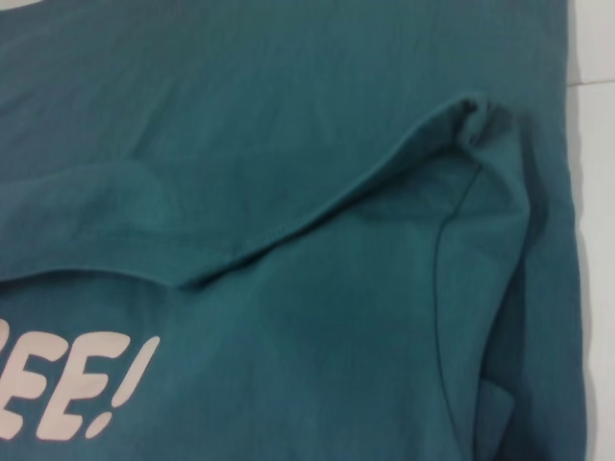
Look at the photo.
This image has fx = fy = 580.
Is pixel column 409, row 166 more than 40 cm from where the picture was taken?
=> no
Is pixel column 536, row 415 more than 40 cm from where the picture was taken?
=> no
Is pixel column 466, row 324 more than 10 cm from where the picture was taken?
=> yes
